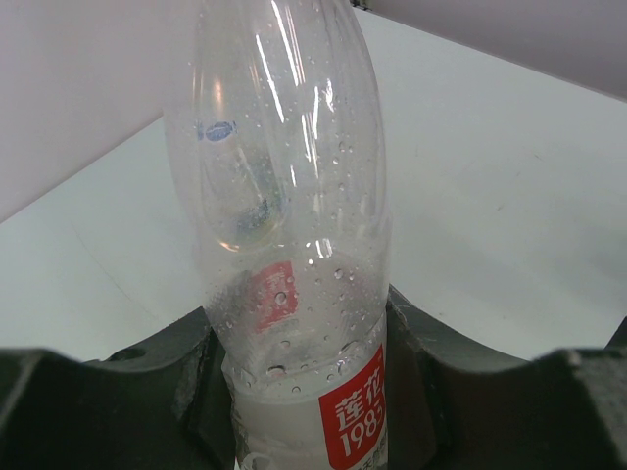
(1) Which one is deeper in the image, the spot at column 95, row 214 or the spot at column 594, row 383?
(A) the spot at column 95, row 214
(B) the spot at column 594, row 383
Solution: (A)
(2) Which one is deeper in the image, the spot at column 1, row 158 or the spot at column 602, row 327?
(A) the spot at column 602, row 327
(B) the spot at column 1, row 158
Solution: (B)
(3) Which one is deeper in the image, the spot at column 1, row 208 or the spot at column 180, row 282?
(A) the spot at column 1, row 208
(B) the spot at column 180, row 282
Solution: (A)
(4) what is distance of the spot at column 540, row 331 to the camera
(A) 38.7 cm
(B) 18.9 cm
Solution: (A)
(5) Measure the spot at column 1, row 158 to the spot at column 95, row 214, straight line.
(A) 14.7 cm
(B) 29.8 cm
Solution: (A)
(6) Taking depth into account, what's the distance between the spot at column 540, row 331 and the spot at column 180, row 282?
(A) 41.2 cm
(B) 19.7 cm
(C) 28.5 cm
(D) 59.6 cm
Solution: (A)
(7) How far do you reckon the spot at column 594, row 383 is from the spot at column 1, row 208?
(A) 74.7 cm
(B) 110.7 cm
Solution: (A)
